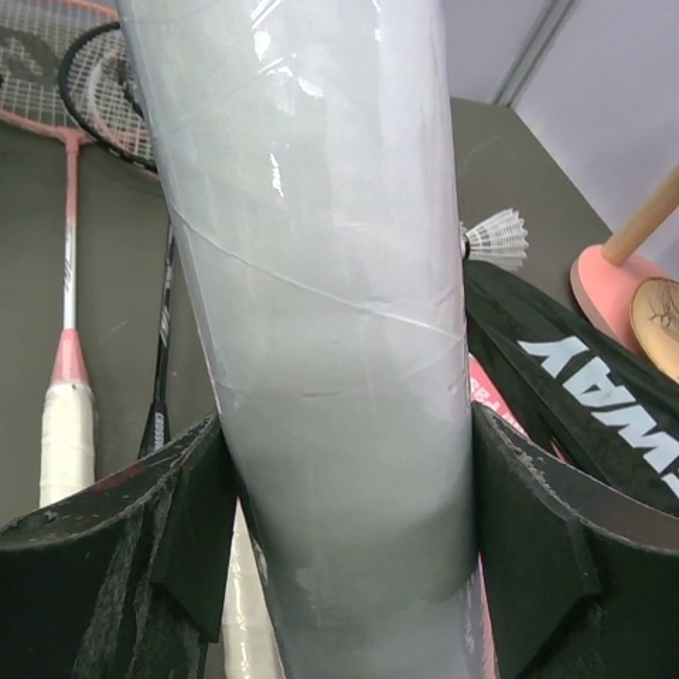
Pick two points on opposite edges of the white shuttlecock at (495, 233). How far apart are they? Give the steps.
Actual span ~ 5.0 cm
Edges: (495, 215), (495, 263)
Apparent span = 263 - 215 = 48 px
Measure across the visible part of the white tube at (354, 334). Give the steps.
Actual span ~ 5.0 cm
Edges: (204, 346), (462, 326)
Apparent span = sqrt((462 - 204)**2 + (346 - 326)**2) = 259 px
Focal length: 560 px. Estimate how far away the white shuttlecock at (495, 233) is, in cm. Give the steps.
Depth = focal length * actual span / apparent span = 560 * 5.0 / 48 = 58.3 cm
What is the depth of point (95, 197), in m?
0.429
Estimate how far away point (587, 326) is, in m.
0.502
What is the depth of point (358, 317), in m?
0.095
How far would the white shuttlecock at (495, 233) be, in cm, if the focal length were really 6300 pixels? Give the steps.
Depth = focal length * actual span / apparent span = 6300 * 5.0 / 48 = 656.2 cm
